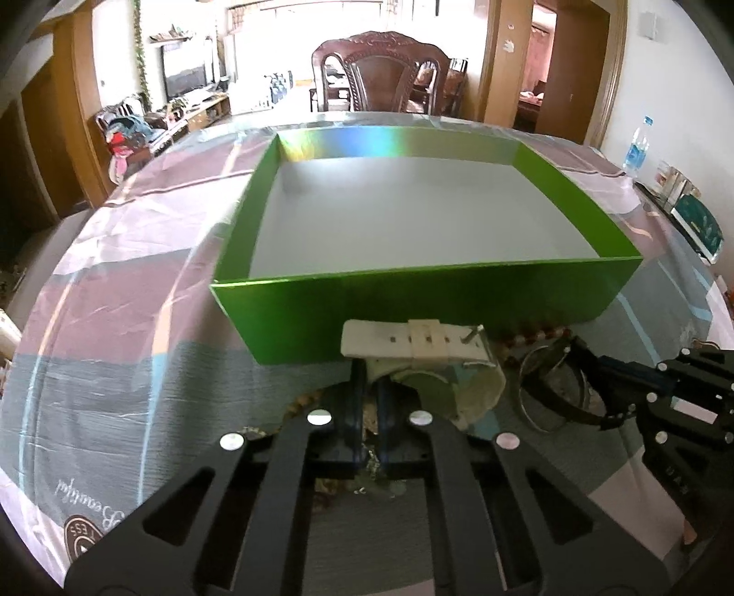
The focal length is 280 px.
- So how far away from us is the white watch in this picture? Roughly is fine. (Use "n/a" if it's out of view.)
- Roughly 103 millimetres.
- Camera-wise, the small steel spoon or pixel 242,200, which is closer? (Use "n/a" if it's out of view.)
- n/a
